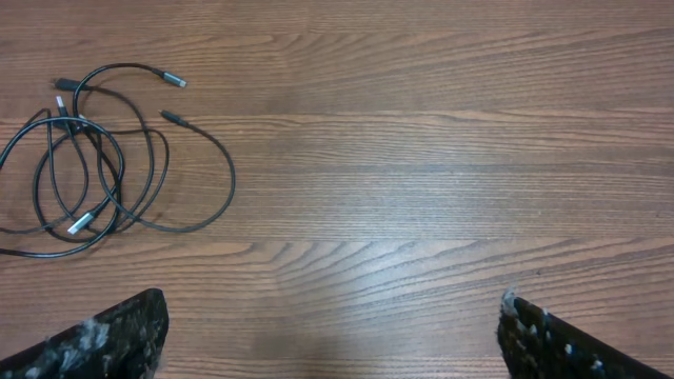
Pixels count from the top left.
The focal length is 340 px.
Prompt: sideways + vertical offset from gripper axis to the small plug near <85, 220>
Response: 28.8 cm to the left, 13.0 cm down

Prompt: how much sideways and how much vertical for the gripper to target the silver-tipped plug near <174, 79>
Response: 21.2 cm to the left, 0.7 cm up

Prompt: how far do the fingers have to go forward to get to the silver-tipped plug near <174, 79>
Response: 38.6 cm

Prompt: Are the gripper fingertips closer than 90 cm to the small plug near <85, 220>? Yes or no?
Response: yes

